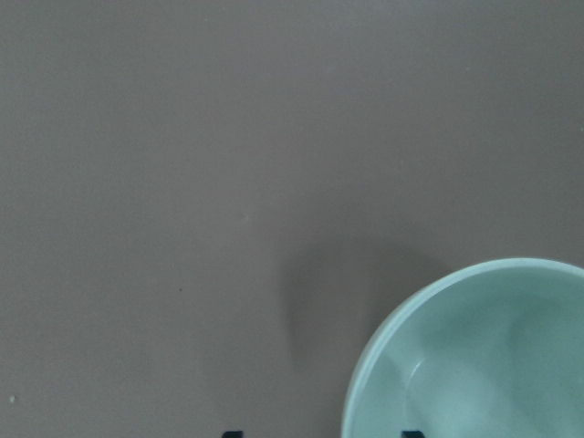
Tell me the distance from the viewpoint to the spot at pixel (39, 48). Close to 20cm.
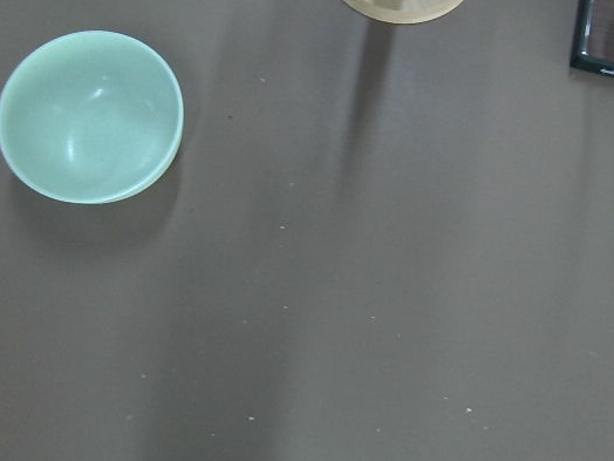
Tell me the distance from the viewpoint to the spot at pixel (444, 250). Close to 44cm.
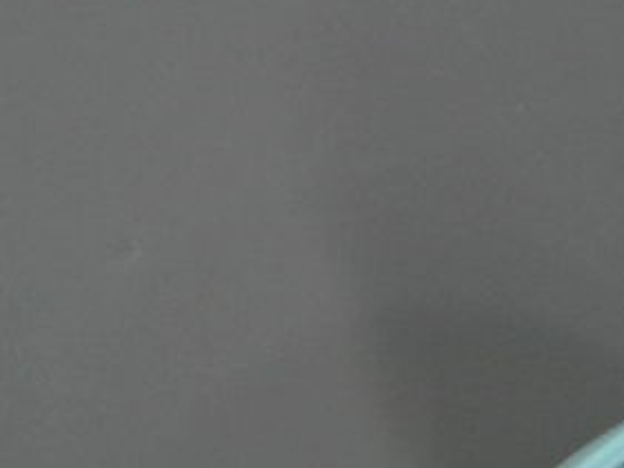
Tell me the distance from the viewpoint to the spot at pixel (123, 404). Close to 22cm.
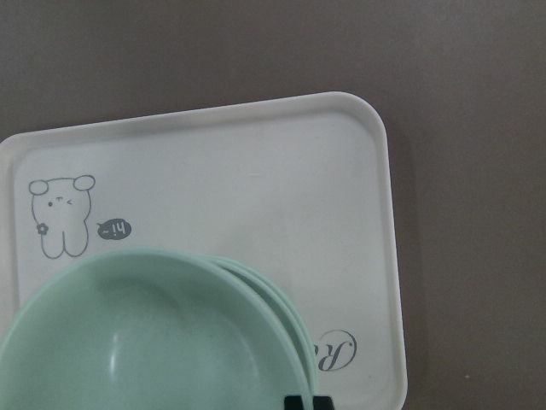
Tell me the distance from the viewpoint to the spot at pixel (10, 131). Close to 32cm.
